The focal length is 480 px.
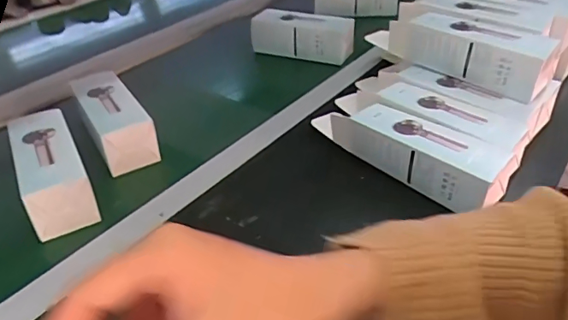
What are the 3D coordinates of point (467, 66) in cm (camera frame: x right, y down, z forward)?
(21.8, -11.2, 57.5)

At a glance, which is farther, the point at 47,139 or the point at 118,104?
the point at 118,104

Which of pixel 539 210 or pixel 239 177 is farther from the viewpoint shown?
pixel 239 177

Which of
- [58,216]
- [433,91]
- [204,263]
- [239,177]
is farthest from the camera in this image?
[433,91]

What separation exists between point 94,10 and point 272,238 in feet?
3.16

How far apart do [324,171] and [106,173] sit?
25.1 cm

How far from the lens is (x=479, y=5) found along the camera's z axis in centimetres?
63.5

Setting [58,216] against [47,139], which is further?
[47,139]

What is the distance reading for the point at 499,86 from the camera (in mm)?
565

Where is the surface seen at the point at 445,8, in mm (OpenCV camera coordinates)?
(215, -202, 643)

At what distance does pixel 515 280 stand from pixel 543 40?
0.38 m

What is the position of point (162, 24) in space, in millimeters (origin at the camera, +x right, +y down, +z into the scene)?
(-313, -351, 1248)

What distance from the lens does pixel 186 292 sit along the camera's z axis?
7.67 inches

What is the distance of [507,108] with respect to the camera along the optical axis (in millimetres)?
544

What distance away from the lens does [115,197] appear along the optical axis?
53.7 cm

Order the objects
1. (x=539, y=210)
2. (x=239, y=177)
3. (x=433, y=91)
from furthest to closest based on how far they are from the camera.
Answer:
(x=433, y=91) → (x=239, y=177) → (x=539, y=210)

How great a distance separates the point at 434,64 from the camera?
60.6 cm

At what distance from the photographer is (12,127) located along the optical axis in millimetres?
547

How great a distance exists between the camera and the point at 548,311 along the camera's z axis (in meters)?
0.29

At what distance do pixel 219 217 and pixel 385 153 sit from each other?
188mm

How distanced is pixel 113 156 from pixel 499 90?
1.488 feet

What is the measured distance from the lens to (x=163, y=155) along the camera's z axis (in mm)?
578

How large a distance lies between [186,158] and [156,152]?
0.117ft
